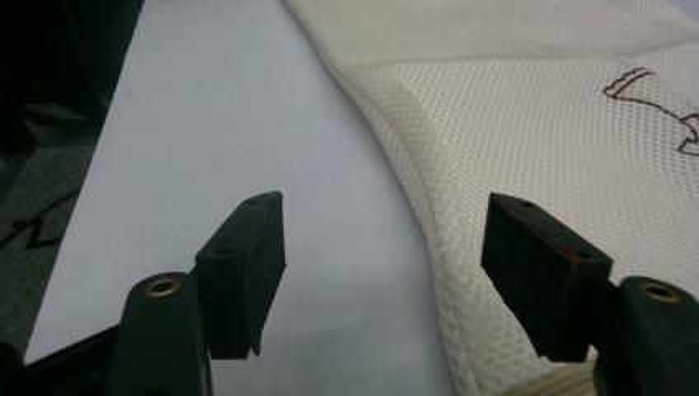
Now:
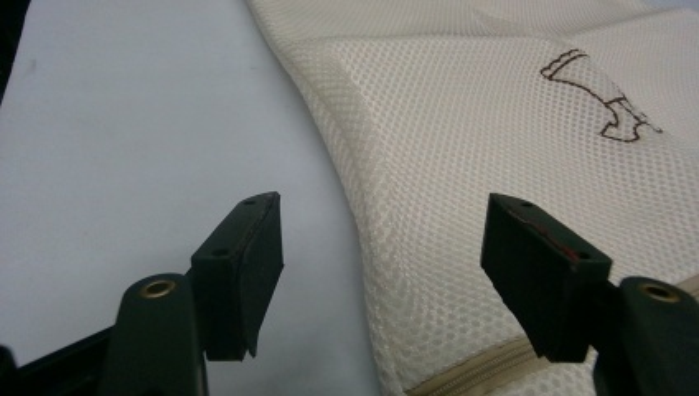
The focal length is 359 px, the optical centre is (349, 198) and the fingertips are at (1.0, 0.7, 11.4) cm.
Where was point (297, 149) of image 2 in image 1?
[360, 164]
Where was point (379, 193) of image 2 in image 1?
[449, 200]
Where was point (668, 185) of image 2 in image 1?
out of view
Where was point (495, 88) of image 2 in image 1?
[556, 106]
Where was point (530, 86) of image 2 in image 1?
[592, 105]
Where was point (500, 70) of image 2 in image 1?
[560, 89]
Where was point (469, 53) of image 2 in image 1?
[527, 74]
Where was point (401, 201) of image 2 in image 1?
[468, 212]
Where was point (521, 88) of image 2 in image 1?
[584, 106]
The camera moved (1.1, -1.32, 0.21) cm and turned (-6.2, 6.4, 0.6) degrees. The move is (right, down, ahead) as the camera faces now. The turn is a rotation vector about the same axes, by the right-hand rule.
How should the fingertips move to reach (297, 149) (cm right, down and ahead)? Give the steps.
Match in image 1: (360, 164)
Lens distortion: small
Corrected for the turn = (360, 164) rotated by (6.2, -6.4, -0.6) degrees = (319, 124)
Disparity in y = 124 − 149 = -25 px
Pixels from centre = 124 − 198 = -74 px
Depth = (focal length × move down − pixels from centre × move ahead) / disparity = (359 × (-1.32) − (-74) × 0.21) / (-25) = (-473.88 − (-15.54)) / (-25) = -458.34 / (-25) = 18.3 cm
Right of the camera = (x − centre x) × depth / focal length = (297 − 349) × 18.3 / 359 = -2.7 cm
Down from the camera = (y − centre y) × depth / focal length = (149 − 198) × 18.3 / 359 = -2.5 cm
Offset = (right, down, depth) − fingertips = (-2.7, -2.5, 18.3) − (1.0, 0.7, 11.4) = (-3.7, -3.2, 6.9) cm
Would the fingertips close on that exact spot? no
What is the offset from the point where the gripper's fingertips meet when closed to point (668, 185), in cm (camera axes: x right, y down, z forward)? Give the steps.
Match in image 1: out of view, so can't triangulate
Depth by eye ≈ 19.1 cm
Right of the camera ≈ 17.2 cm
Down from the camera ≈ -0.7 cm
Offset = (right, down, depth) − fingertips = (17.2, -0.7, 19.1) − (1.0, 0.7, 11.4) = (16.2, -1.4, 7.7) cm
Would the fingertips close on that exact spot? no
